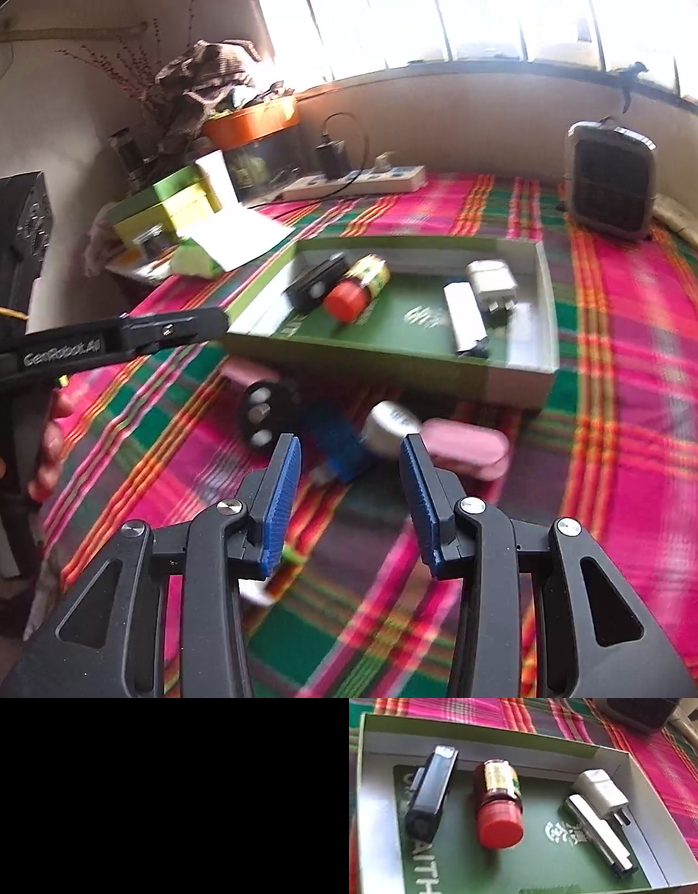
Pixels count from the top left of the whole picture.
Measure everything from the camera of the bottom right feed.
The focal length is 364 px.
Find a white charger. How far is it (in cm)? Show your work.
Position in the image: (601, 789)
Edge pixels: (582, 772), (620, 812)
Size in the image = sqrt((620 - 582)^2 + (812 - 772)^2) = 55 px
Actual size: about 4.5 cm
Distance = focal length * actual size / size in the image = 364 * 4.5 / 55 = 29.8 cm
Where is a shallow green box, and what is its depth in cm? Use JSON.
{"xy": [670, 888], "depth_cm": 21.8}
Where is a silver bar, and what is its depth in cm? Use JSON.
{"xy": [601, 831], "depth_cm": 26.8}
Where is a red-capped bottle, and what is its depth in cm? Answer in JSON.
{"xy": [497, 803], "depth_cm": 22.3}
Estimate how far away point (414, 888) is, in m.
0.197
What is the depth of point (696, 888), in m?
0.237
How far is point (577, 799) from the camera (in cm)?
28.5
